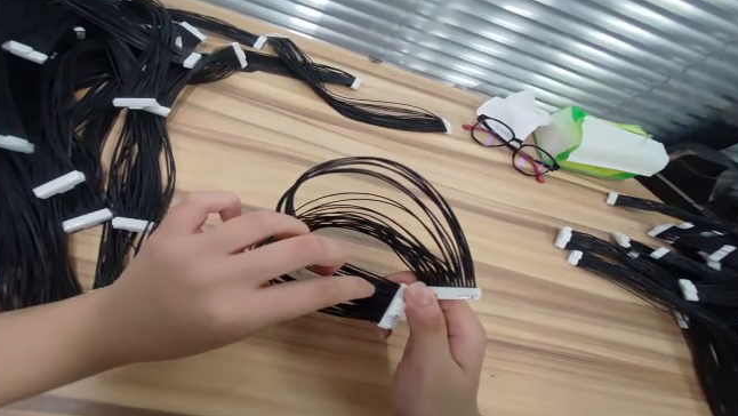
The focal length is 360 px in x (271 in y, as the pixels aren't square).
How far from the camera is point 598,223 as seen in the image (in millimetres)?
482

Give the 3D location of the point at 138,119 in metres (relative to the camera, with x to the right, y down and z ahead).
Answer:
(-0.197, -0.100, 0.281)

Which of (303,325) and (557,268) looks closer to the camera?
(303,325)

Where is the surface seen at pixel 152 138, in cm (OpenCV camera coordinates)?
(-18.3, -7.8, 27.9)

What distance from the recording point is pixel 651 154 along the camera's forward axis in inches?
20.26

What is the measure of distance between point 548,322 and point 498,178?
20.9 cm

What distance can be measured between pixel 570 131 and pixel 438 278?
1.304 ft

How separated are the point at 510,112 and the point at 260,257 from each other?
1.502ft

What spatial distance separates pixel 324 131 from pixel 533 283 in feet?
0.948

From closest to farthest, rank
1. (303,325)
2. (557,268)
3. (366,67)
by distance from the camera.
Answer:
(303,325)
(557,268)
(366,67)

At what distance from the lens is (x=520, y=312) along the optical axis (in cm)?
35.1

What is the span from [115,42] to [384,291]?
14.33 inches

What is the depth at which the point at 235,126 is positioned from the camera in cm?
33.5

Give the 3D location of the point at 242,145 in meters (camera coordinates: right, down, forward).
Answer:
(-0.122, -0.078, 0.326)

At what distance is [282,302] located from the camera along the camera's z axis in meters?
0.143

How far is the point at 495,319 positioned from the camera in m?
0.336

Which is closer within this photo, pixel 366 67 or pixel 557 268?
pixel 557 268

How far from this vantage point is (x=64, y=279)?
0.657 ft

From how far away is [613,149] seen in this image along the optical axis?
520 mm

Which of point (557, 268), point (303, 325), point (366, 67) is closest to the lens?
point (303, 325)

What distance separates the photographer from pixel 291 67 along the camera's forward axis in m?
0.410

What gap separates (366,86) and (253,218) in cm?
36.5
